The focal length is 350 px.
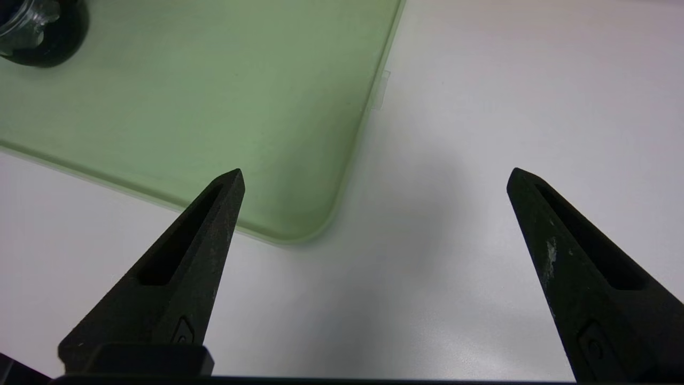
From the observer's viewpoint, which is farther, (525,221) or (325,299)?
(325,299)

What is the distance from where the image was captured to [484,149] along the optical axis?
0.230 meters

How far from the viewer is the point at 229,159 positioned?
257 millimetres

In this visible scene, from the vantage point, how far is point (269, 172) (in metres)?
0.250

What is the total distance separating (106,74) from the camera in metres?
0.293

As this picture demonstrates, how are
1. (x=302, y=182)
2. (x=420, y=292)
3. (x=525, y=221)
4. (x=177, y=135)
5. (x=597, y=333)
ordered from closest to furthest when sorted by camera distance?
(x=597, y=333), (x=525, y=221), (x=420, y=292), (x=302, y=182), (x=177, y=135)

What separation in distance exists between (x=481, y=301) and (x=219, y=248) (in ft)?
0.562

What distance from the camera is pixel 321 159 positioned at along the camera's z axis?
0.246 m

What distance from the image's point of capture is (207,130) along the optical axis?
26.6 centimetres

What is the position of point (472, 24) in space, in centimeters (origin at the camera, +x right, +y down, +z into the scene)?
(9.3, -12.4, 25.1)

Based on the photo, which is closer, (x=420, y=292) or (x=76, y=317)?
(x=420, y=292)

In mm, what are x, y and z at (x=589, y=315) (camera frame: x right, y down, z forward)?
(52, 26, 73)

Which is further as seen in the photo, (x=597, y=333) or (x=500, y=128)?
(x=500, y=128)

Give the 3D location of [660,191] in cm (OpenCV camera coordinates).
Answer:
(19.1, -0.2, 20.8)

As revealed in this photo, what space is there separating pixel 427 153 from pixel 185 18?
0.233 m

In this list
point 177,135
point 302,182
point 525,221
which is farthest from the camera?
point 177,135

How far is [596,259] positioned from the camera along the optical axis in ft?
0.260

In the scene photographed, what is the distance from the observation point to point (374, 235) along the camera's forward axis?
230 mm

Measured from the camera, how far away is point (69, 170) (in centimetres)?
27.8

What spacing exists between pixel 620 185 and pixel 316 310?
206mm

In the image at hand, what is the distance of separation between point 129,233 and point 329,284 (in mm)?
159

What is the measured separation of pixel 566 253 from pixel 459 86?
186mm

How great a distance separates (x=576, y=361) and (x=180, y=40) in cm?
32.8
